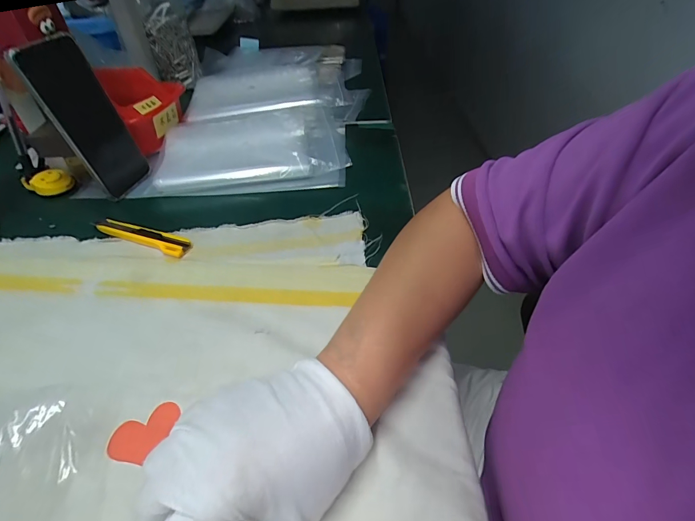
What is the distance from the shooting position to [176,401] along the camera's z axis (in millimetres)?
268

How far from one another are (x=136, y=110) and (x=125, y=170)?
9.2cm

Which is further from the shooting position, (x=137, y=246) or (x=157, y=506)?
(x=137, y=246)

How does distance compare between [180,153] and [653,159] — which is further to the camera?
[180,153]

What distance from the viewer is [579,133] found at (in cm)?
24.1

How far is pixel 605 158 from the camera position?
207 mm

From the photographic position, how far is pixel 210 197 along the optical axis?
1.550 ft

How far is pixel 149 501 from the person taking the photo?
0.569 ft

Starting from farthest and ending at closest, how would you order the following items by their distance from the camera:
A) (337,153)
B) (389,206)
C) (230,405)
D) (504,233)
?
(337,153), (389,206), (504,233), (230,405)

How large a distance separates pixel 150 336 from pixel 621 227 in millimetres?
333

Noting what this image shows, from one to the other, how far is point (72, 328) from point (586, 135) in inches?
16.23

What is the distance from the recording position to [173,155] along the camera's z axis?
50.3 centimetres

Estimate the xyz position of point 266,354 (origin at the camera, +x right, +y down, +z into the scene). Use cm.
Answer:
(-6.1, 7.2, 29.1)

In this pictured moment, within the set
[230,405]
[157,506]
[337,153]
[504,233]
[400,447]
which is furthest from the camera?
[337,153]

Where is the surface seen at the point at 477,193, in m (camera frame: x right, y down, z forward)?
(0.102, -0.052, 0.290)

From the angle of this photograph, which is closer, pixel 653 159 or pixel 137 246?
pixel 653 159

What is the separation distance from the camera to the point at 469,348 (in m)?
0.515

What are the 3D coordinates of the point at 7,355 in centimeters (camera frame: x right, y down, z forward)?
(-26.3, 7.3, 29.9)

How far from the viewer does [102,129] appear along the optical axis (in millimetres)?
471

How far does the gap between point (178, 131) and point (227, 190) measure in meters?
0.166

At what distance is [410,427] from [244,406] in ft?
0.360

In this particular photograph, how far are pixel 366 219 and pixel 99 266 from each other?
0.273m

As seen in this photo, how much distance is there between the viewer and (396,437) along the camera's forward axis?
9.47 inches
